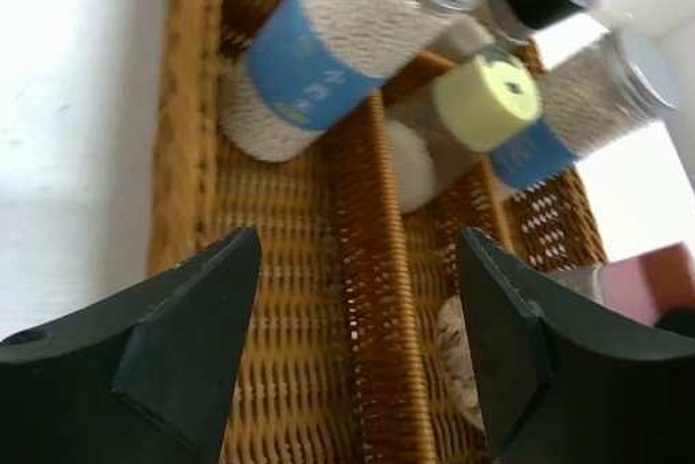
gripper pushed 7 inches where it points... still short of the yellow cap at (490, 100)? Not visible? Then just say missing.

no

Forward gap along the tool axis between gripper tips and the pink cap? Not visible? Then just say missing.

0.5 inches

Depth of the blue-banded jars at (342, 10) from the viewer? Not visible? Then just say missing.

8.3 inches

